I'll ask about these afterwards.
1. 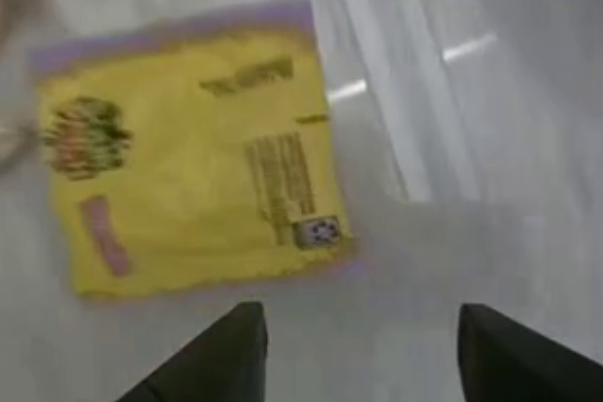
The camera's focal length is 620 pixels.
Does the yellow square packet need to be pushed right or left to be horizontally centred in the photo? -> right
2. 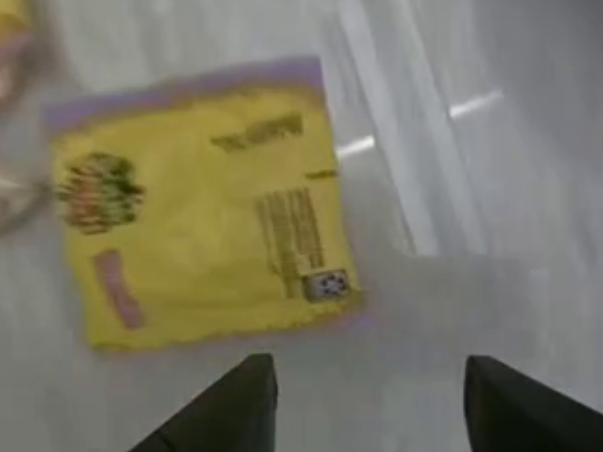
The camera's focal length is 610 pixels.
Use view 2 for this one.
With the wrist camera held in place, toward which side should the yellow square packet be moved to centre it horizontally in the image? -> right
